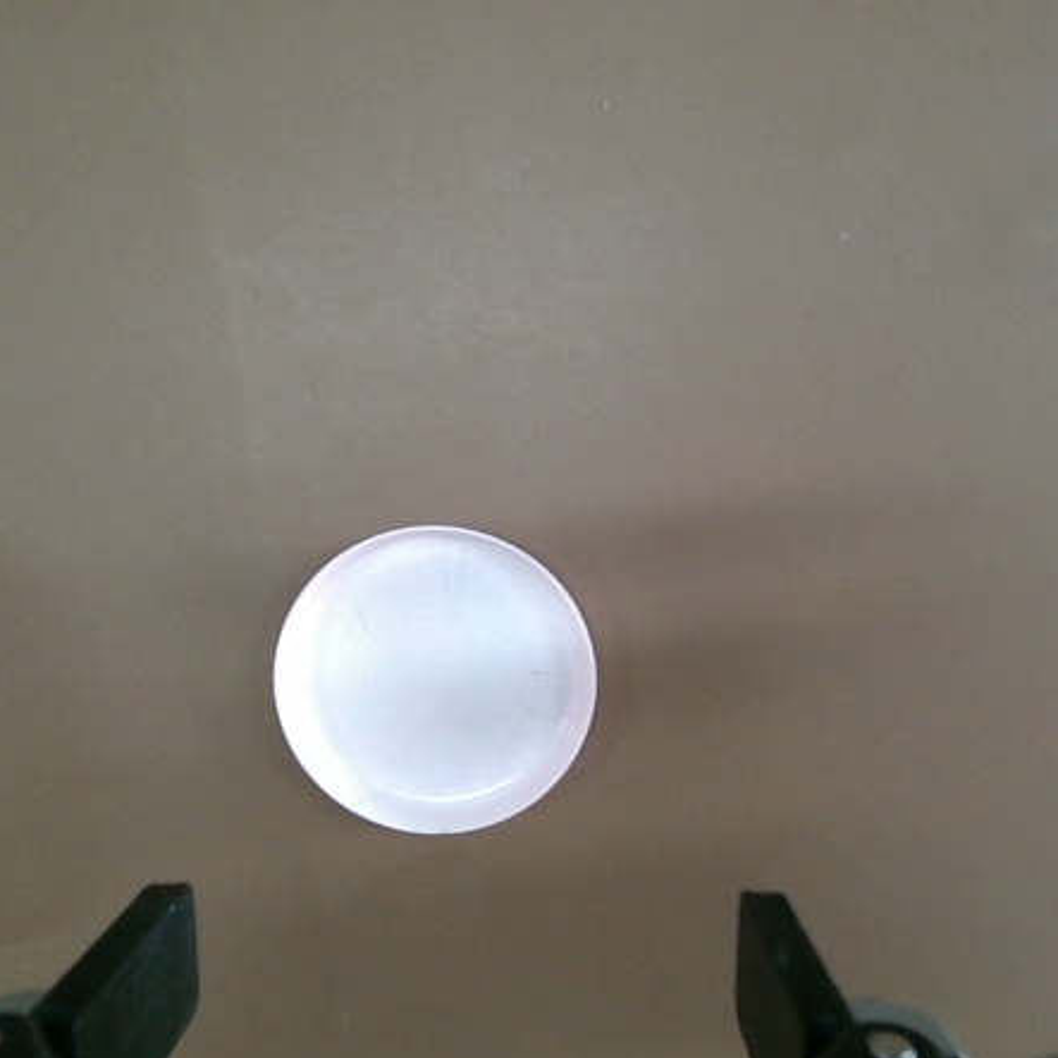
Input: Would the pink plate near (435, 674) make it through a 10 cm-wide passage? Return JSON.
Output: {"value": false}
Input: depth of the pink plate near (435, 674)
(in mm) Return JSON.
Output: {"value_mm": 550}
